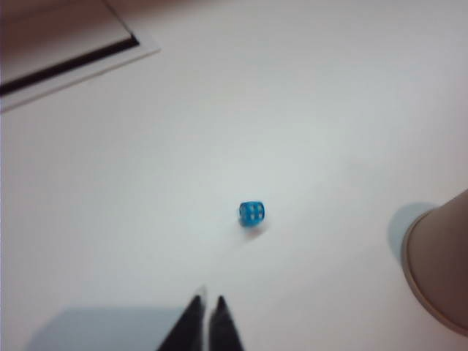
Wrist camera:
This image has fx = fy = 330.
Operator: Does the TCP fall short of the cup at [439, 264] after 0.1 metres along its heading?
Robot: no
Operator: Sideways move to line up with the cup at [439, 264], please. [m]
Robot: right by 0.107 metres
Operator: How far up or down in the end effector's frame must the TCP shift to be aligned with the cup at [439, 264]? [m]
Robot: down by 0.038 metres
